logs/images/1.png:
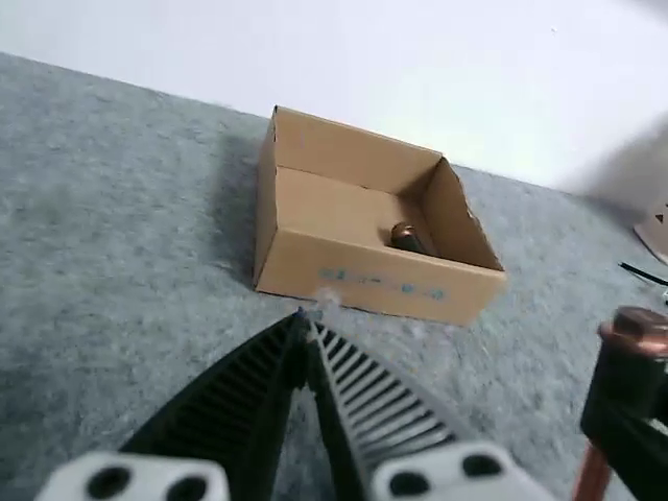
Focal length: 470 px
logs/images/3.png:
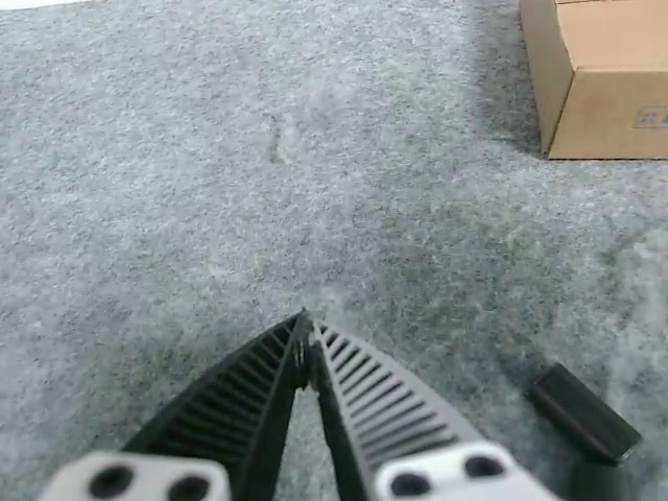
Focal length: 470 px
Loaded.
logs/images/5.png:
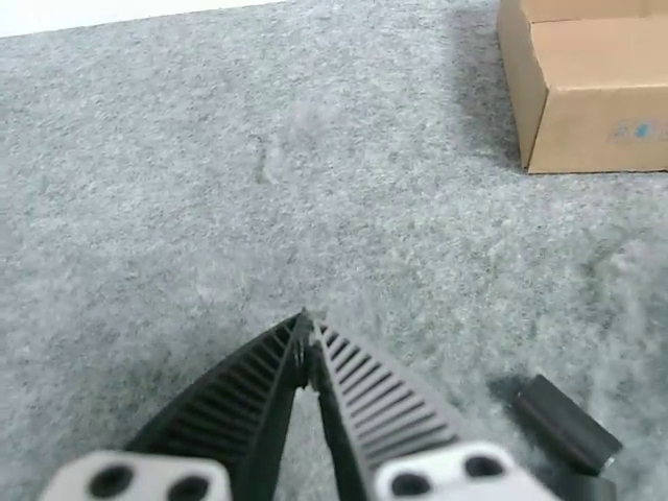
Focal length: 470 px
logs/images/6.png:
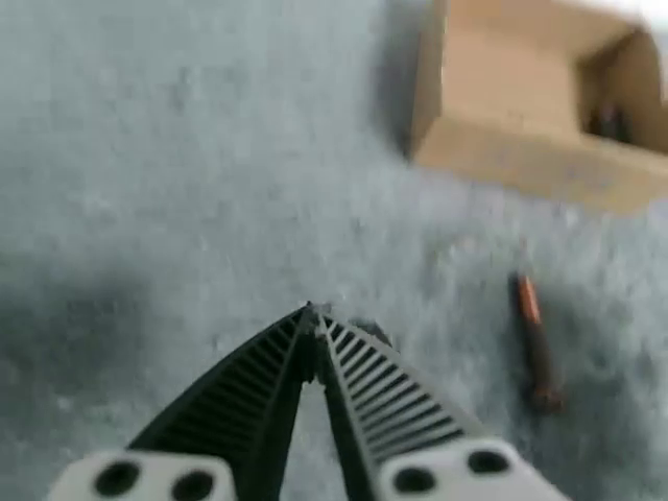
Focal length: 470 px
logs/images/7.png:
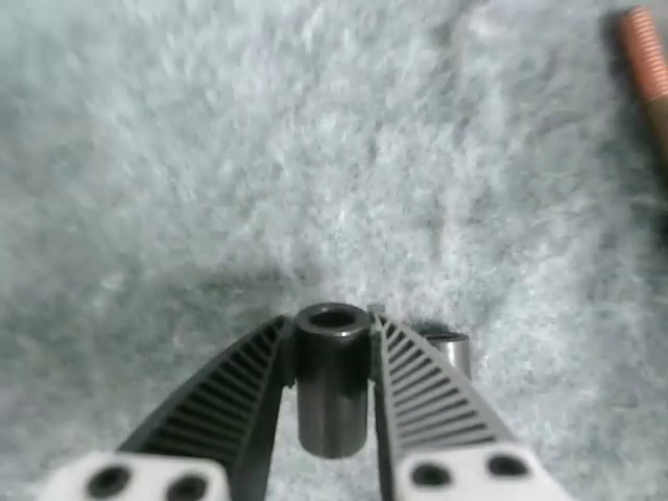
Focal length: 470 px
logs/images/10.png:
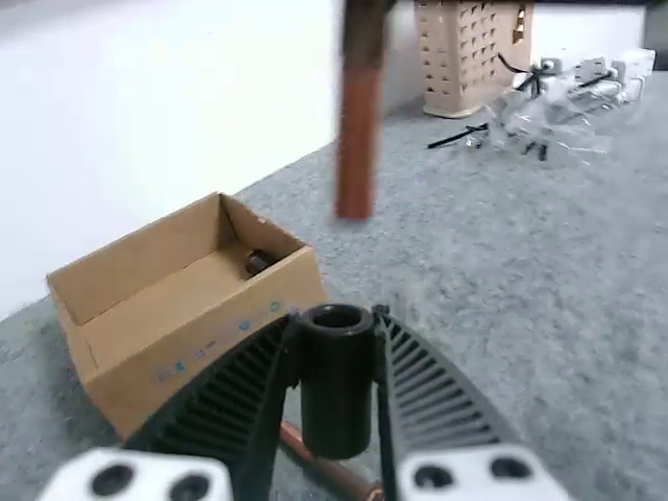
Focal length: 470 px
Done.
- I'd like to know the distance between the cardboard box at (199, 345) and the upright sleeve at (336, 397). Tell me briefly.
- Around 7.1 inches.
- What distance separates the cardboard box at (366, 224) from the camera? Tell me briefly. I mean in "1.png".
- Close to 14.7 inches.
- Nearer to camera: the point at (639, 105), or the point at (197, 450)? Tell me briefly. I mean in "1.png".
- The point at (197, 450).
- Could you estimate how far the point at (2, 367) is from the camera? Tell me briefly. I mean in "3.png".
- Maybe 8.3 inches.
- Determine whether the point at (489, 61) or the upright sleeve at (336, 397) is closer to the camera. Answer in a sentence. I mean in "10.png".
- The upright sleeve at (336, 397) is in front.
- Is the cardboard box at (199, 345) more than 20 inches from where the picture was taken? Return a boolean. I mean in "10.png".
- False
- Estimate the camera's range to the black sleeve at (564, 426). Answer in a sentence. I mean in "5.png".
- That's 6.2 inches.
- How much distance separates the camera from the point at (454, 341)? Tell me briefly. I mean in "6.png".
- 9.7 inches, roughly.
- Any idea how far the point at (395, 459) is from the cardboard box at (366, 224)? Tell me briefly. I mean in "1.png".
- Close to 11.9 inches.
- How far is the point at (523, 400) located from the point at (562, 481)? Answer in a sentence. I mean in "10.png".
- The distance is about 1.7 inches.
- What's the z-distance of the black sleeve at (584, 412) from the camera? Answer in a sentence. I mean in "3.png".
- The depth is 6.1 inches.
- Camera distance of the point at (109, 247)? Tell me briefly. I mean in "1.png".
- Maybe 10.6 inches.
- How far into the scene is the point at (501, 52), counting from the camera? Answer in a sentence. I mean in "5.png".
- That's 12.2 inches.
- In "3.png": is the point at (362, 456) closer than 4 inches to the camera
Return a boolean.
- True
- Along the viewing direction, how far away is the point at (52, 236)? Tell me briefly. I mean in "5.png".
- Depth: 10.5 inches.
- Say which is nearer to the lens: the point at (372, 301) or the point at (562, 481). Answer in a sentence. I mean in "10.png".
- It looks like the point at (562, 481) is nearer.
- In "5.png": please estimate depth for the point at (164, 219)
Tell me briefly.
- Depth: 10.4 inches.
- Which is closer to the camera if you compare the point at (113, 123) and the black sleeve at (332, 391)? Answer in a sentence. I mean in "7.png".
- The black sleeve at (332, 391) is closest.
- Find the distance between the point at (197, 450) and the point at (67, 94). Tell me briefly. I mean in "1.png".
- Somewhere around 14.8 inches.
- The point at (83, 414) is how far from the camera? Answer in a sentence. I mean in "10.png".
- I'd say 11.8 inches.
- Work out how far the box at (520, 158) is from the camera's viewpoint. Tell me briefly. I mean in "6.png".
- Around 10.9 inches.
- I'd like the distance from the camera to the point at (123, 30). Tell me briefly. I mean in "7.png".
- Looks like 6.1 inches.
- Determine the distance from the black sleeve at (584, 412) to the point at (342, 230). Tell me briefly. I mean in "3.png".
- About 4.9 inches, straight-line.
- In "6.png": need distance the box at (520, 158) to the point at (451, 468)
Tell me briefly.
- Approximately 9.5 inches.
